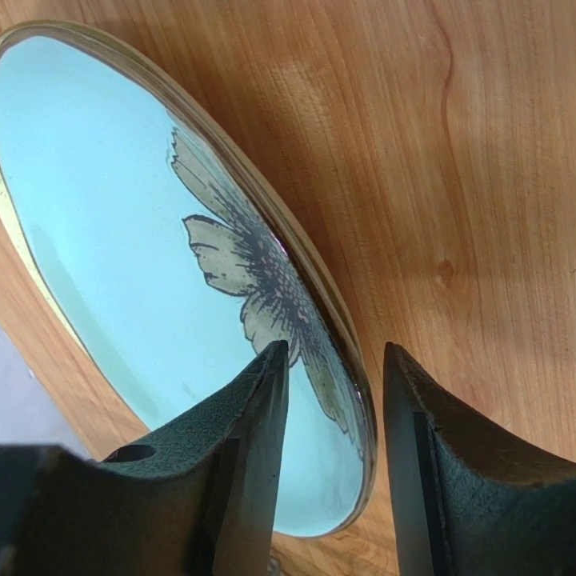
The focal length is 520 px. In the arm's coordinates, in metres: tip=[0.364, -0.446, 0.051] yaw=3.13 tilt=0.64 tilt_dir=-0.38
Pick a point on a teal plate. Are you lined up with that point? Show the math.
Teal plate: at (120, 216)
Where the gripper would land if it went straight down: (335, 359)
Offset right in the image: about -0.102 m
Offset up in the image: about 0.010 m
Image right, in the arm's axes = (cos(yaw), sin(yaw)) = (cos(3.13), sin(3.13)) = (-1.000, 0.012)
Image up, in the arm's axes = (-sin(yaw), cos(yaw)) = (-0.012, -1.000)
Move = offset right * image right + offset up * image up = -0.102 * (-1.000, 0.012) + 0.010 * (-0.012, -1.000) = (0.102, -0.011) m
Target = tip + move = (0.364, -0.446) + (0.102, -0.011) = (0.466, -0.457) m
Length of the move = sqrt(0.102^2 + (-0.011)^2) = 0.103 m
Lined up (within 0.02 m)? 0.103 >= 0.02, so no
